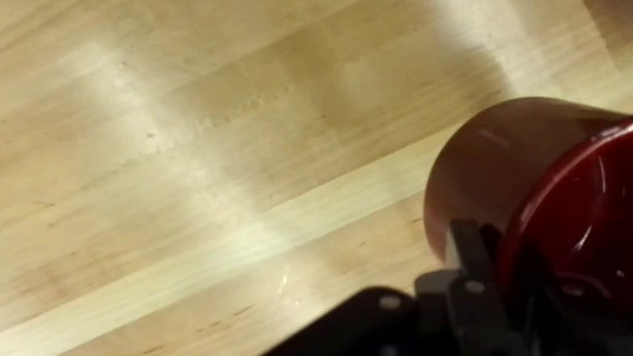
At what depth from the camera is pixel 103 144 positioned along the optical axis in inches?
12.91

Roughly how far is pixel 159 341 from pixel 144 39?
0.568 feet

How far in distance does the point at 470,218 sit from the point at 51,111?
0.24 metres

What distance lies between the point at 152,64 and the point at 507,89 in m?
0.18

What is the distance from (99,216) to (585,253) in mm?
253

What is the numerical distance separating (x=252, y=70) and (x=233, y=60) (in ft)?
0.04

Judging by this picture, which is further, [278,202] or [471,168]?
[278,202]

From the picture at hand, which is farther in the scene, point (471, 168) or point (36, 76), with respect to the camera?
point (36, 76)

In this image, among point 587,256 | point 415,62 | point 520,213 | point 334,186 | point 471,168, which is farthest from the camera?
point 334,186

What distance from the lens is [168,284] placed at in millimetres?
348

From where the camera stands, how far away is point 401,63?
0.997 feet

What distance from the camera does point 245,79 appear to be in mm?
313

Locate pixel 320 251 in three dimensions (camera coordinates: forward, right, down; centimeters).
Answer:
(33.6, 0.3, 4.2)

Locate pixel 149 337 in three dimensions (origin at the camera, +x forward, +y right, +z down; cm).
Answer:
(35.9, -9.7, 9.4)

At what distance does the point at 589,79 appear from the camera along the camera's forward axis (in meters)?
0.30

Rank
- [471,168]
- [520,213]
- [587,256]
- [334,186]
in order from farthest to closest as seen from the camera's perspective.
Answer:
[334,186]
[587,256]
[471,168]
[520,213]

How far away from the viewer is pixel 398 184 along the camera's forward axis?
1.056 feet

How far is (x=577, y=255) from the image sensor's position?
0.21 meters

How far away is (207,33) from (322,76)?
6.1 cm

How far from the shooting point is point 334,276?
1.115ft

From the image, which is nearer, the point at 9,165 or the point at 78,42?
the point at 78,42

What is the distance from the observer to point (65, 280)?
35.2cm

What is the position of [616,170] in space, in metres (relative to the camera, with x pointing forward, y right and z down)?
(0.205, 0.109, -0.003)
